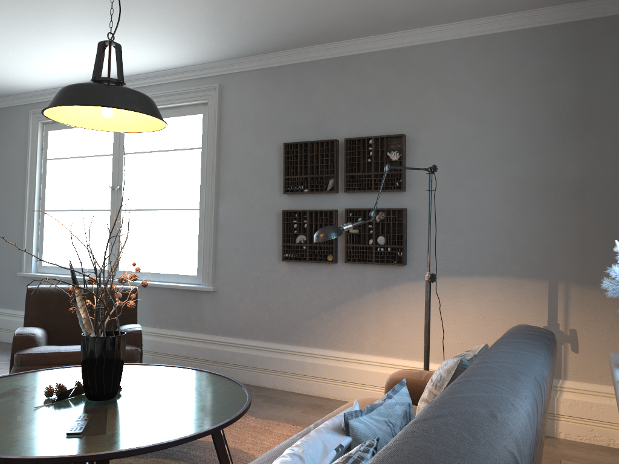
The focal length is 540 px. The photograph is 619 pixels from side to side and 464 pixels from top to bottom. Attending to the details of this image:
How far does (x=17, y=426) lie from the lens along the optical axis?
1890 millimetres

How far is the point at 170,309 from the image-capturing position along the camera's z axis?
16.1 feet

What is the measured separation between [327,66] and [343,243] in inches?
55.7

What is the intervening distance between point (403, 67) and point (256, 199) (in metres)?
1.58

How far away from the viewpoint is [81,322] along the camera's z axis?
2.20m

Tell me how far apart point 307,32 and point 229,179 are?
140 cm

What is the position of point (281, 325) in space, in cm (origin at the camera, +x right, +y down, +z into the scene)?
(-22, 79, 435)

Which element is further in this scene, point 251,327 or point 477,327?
point 251,327

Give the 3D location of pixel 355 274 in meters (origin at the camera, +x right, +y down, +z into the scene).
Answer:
(0.35, 0.35, 4.07)

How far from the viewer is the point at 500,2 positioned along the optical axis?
11.2 feet

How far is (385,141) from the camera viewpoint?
12.9 ft

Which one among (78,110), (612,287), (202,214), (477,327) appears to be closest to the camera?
(612,287)

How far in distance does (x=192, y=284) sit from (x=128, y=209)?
106 cm

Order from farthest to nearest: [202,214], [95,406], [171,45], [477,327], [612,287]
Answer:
[202,214], [171,45], [477,327], [95,406], [612,287]

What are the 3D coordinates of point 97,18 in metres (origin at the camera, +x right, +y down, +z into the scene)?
(-1.52, -1.50, 3.84)

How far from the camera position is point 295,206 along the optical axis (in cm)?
434

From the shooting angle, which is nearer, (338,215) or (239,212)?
(338,215)

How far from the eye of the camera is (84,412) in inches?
81.0

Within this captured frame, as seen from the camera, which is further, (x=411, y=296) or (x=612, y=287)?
(x=411, y=296)

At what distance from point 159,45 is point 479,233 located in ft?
9.50

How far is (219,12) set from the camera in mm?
3676

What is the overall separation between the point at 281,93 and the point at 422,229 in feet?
5.42

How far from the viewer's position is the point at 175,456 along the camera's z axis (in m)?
2.82
